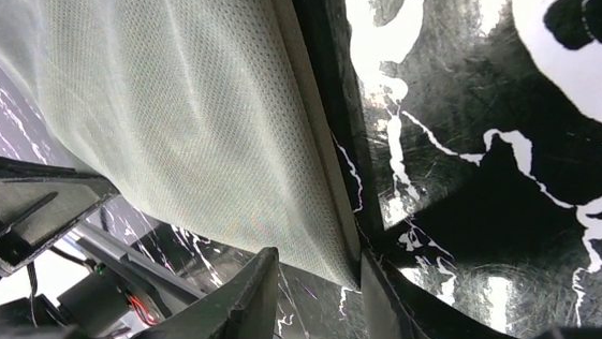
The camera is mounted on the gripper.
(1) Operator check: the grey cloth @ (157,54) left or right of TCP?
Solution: To reach the grey cloth @ (157,54), the hand has to go left.
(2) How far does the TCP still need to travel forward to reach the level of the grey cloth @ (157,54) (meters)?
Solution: For the fingertips to be even with the grey cloth @ (157,54), the arm must advance 0.045 m.
